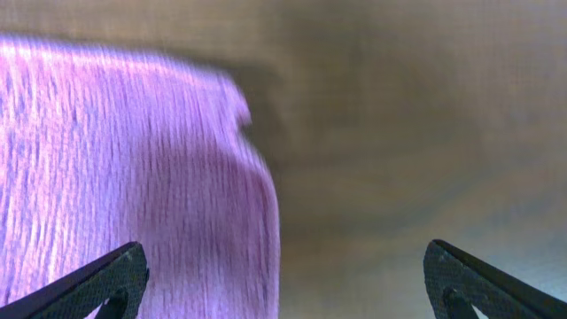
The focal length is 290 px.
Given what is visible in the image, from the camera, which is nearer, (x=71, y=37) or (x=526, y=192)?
(x=71, y=37)

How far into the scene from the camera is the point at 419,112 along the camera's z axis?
5.73 inches

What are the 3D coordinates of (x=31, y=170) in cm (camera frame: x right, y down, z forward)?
(-9.6, 0.5, 10.9)

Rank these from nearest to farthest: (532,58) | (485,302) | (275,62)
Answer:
(485,302) < (275,62) < (532,58)

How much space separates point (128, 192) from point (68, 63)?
2.31 inches

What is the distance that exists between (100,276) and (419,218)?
0.427 feet

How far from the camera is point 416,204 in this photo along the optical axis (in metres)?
0.14

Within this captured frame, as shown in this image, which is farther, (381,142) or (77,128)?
(381,142)

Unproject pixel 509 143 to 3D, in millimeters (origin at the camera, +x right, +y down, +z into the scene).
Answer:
(124, -8, 154)

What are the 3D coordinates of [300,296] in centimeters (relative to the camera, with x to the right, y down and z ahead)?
(0.9, 5.9, 12.3)

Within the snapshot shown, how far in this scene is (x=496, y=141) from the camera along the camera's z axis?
0.499 feet

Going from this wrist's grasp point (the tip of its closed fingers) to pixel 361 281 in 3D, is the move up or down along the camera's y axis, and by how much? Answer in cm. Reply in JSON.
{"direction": "down", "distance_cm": 2.0}

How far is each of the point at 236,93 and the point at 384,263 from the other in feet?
0.34

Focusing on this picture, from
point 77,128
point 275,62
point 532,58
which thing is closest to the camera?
point 77,128

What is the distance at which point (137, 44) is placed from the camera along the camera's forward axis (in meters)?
0.12

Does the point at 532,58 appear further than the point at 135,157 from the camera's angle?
Yes

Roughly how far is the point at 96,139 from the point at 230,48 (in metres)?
0.07

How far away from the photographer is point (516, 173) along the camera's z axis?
0.15 meters

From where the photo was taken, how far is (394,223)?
13.5 centimetres

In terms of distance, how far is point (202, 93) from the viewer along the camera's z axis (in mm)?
126

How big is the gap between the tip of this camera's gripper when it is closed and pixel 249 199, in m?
0.04

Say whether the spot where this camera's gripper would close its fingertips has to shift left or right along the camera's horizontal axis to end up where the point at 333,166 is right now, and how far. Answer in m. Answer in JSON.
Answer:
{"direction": "right", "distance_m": 0.025}

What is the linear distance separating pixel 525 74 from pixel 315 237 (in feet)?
0.50

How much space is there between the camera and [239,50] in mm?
132

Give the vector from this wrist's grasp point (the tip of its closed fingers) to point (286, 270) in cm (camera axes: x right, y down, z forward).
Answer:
(0.3, 1.3, 2.8)

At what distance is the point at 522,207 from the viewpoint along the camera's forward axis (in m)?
0.15

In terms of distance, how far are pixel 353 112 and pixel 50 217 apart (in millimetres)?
134
